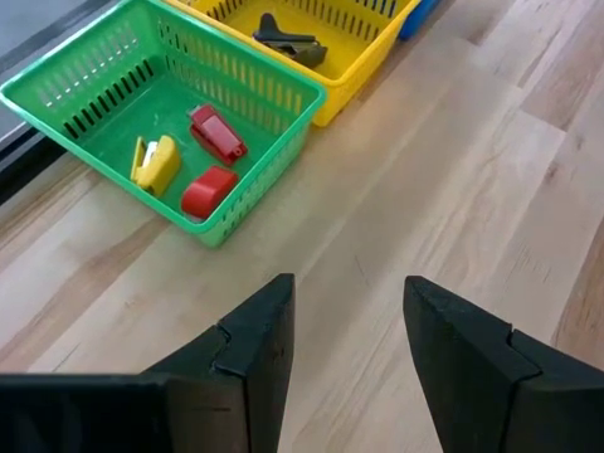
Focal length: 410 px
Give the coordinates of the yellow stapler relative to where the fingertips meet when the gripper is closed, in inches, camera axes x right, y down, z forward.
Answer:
(-4.2, -2.5, 5.5)
